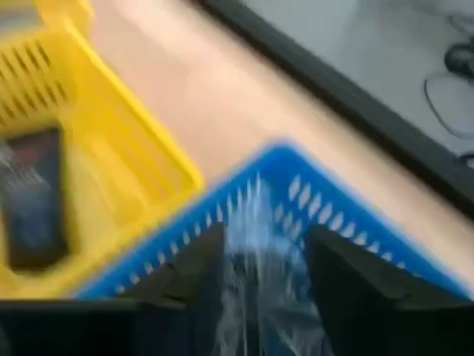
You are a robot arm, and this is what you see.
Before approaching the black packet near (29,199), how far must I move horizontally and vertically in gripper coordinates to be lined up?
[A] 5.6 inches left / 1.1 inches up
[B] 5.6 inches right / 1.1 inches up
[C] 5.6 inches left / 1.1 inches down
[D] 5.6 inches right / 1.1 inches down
C
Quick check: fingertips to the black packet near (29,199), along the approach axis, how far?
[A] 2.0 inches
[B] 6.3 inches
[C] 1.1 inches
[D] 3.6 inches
D
